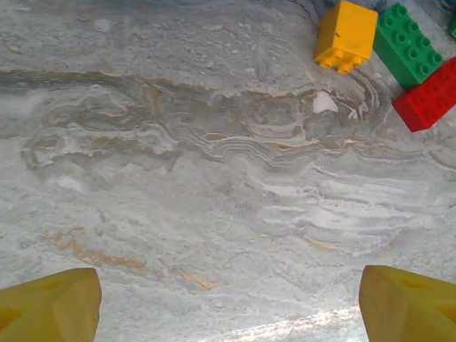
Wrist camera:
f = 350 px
Asked which side of the loose yellow brick @ <346, 35> the red brick @ <434, 94> is on, which answer would be the truth, right or left?
(A) left
(B) right

(B)

With y measured downward from the top of the image, whose center has the lower y number, the loose yellow brick @ <346, 35> or the red brick @ <434, 94>?
(A) the loose yellow brick
(B) the red brick

(A)

For the green brick @ <407, 43> to come early in a sideways sweep across the picture, which side should the sweep start on, right or left?
(A) left
(B) right

(B)

Counting the loose yellow brick @ <346, 35> and the red brick @ <434, 94>, how many lie further right in the image than the red brick @ <434, 94>: none or one?
(A) one
(B) none

(B)

